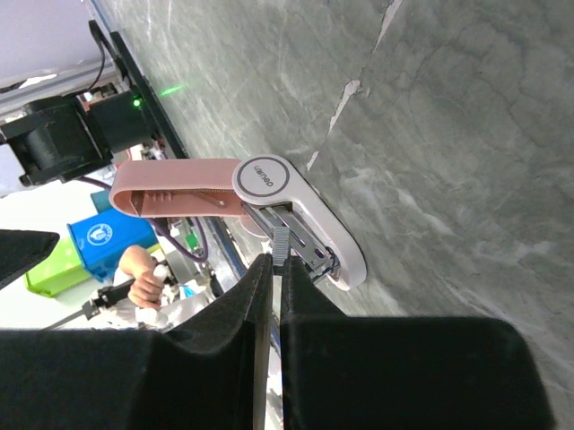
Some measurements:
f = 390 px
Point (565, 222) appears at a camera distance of 6 centimetres.
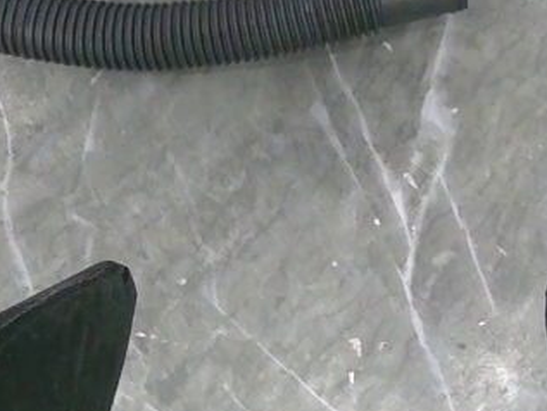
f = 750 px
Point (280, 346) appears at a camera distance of 30 centimetres.
